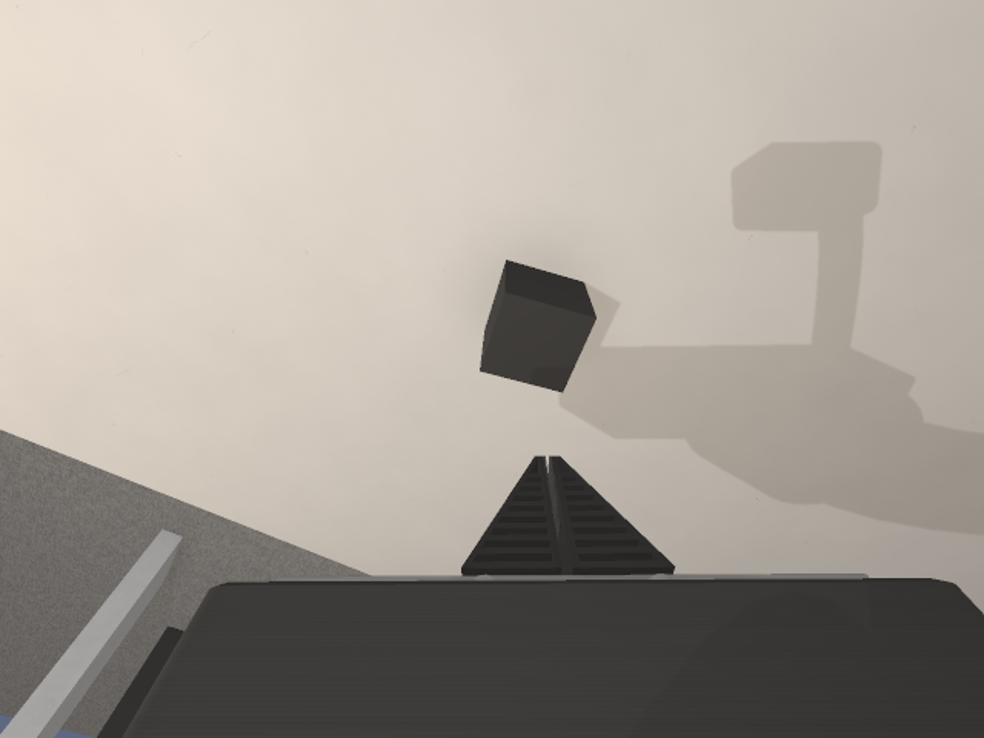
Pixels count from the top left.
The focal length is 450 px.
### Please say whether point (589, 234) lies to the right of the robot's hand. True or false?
True

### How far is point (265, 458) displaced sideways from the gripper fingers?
Left by 19.2 cm

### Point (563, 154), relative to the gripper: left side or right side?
Right

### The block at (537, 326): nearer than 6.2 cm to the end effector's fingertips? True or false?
False

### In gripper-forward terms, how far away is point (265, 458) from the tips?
~15.3 cm

